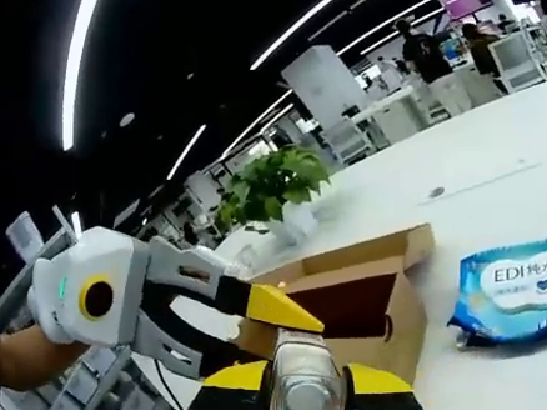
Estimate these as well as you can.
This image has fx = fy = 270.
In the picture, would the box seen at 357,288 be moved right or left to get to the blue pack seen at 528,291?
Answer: Right
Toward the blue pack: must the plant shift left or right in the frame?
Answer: Right
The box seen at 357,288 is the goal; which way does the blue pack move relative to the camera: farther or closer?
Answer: Farther
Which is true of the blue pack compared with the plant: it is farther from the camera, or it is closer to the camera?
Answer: Closer
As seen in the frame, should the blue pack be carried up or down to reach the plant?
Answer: Up
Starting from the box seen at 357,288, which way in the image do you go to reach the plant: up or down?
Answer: Up
